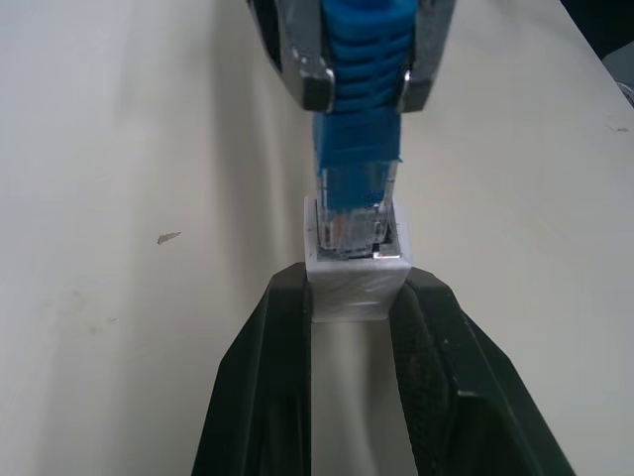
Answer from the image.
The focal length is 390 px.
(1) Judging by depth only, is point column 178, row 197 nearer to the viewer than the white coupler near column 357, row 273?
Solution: no
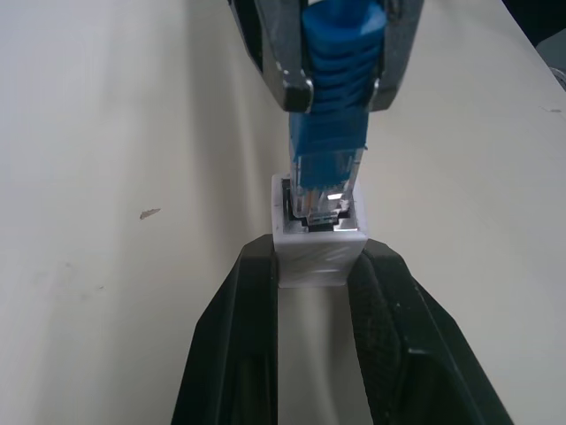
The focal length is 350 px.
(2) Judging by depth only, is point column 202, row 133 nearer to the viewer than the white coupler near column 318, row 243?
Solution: no
